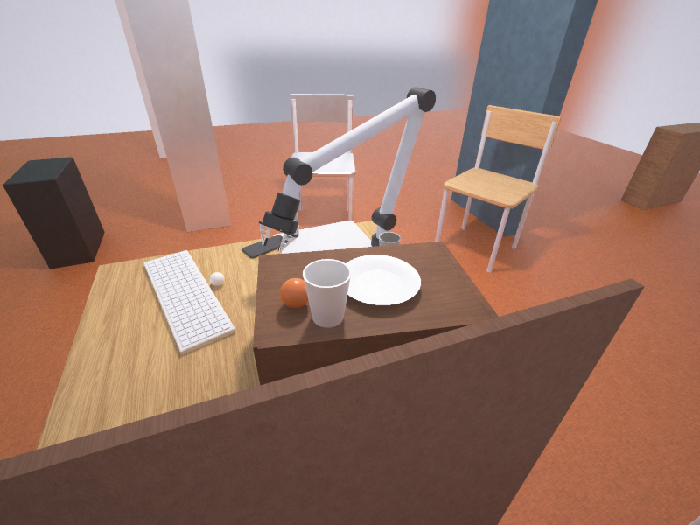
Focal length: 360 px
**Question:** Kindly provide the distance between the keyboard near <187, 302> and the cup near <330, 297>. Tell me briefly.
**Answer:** ~541 mm

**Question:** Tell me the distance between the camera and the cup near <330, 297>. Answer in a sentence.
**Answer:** That's 591 mm.

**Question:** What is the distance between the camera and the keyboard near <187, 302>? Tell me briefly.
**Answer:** Estimated at 952 mm.

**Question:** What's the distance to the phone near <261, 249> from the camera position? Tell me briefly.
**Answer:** Estimated at 1187 mm.

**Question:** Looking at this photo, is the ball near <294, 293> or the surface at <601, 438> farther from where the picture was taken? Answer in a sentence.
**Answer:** The surface at <601, 438> lies farther out.

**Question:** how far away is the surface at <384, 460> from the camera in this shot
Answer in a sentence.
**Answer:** It's 527 mm away.

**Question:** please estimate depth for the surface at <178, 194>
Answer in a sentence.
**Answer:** That's 2369 mm.

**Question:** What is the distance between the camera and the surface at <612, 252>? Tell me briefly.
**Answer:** Close to 2416 mm.

